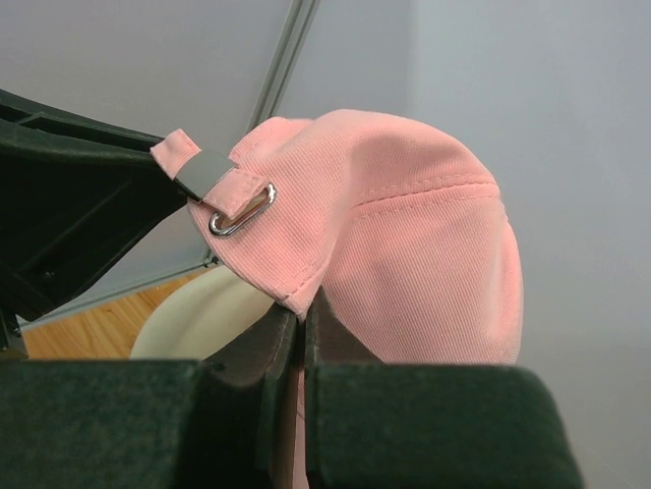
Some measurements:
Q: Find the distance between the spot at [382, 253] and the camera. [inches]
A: 5.9
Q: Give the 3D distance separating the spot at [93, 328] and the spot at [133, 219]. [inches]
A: 23.9
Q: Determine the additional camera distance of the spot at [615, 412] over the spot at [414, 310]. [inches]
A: 16.0
